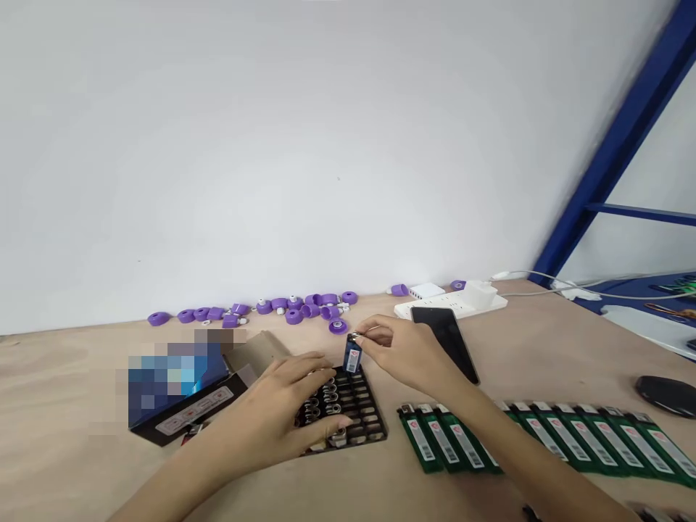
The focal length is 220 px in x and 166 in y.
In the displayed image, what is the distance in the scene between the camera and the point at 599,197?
0.487 m

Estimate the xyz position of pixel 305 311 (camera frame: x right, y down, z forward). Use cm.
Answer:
(-9.8, 15.0, 50.5)

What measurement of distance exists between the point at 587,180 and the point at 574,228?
127mm

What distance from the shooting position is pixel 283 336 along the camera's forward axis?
462 millimetres

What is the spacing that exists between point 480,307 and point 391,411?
30.8cm

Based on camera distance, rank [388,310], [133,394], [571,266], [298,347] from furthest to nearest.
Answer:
[571,266] > [388,310] > [298,347] > [133,394]

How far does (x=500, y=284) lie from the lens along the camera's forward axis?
0.628 meters

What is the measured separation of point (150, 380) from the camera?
278 millimetres

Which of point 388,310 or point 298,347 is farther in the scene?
point 388,310

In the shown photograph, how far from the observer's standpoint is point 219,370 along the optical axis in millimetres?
303

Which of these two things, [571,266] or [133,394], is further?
[571,266]

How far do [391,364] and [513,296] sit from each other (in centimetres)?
47.7

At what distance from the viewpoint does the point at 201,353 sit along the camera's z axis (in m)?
0.379

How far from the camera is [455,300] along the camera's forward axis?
0.523 meters

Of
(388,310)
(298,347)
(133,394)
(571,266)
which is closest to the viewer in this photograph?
(133,394)

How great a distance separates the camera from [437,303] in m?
0.515

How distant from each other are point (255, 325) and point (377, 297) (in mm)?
311

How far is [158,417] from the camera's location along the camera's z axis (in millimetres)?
254

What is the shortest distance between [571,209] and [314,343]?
25.05 inches

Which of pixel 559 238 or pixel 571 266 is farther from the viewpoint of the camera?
pixel 571 266

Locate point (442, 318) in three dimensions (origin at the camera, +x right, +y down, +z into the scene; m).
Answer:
(0.175, 0.145, 0.451)

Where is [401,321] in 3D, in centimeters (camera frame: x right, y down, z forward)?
(5.9, 9.1, 26.5)

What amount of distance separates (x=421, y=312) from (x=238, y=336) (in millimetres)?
379
